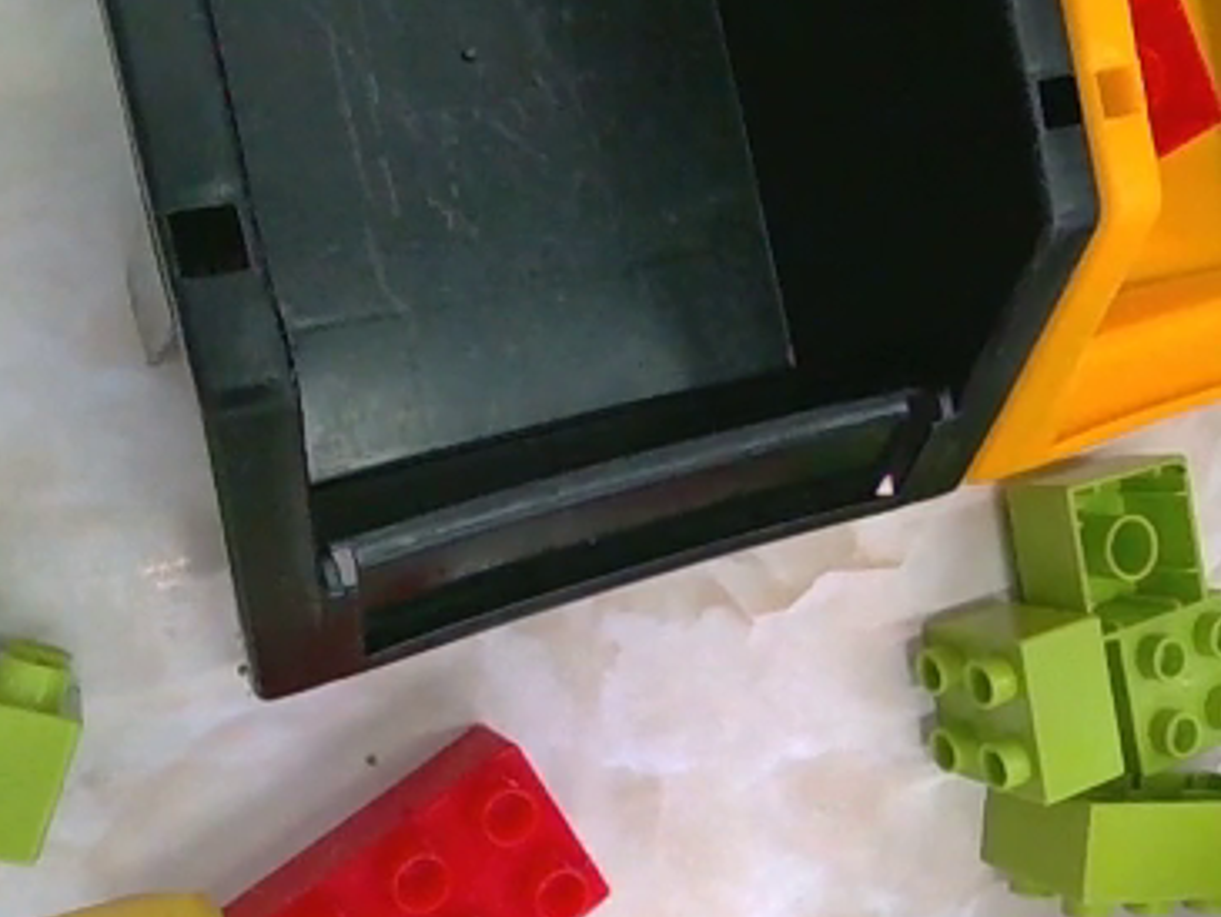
Q: 5.7cm of clearance, enough for the lime brick at (1015, 677)? Answer in JSON.
A: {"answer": true}
Q: Which is more close to camera, the red lego at (459, 871) or the lime brick at (1015, 677)? Answer in JSON.
A: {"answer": "red lego"}
Q: What distance is the black plastic bin from the camera at? In centimetres, please. No need to be exact. Answer in JSON.
A: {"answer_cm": 23}
